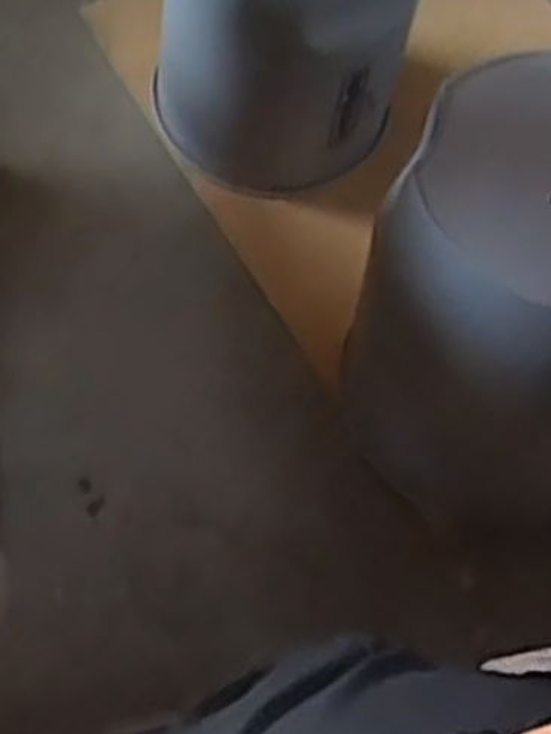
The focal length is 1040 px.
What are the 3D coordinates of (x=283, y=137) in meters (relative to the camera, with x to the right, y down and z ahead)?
(0.009, -0.231, 1.031)

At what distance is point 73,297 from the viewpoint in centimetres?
102.9

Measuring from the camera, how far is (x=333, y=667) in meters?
0.379

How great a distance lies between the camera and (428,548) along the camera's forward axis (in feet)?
3.078

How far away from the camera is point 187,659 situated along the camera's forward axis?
898mm

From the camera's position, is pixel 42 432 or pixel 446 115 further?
pixel 42 432

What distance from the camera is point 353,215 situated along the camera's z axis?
1084 mm

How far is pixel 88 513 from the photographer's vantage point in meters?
0.927

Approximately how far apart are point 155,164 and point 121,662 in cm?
50.4

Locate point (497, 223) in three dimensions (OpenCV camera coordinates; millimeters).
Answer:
(143, -94, 684)

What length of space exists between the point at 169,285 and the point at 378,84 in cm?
29.0

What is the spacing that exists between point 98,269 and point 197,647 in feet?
1.226

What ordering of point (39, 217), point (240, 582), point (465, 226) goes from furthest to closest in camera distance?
point (39, 217), point (240, 582), point (465, 226)

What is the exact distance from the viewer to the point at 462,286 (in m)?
0.689

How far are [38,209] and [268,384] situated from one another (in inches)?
12.25

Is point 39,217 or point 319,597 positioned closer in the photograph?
point 319,597

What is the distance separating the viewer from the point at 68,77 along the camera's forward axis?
1154 millimetres

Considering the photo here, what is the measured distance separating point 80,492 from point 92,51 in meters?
0.534

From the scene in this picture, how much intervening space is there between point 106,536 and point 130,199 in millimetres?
360

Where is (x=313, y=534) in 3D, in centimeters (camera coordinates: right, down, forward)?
(3.1, 14.1, 93.6)

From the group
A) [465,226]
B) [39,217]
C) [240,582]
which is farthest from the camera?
[39,217]

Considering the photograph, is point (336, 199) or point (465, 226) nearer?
point (465, 226)

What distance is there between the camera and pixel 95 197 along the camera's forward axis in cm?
108.1
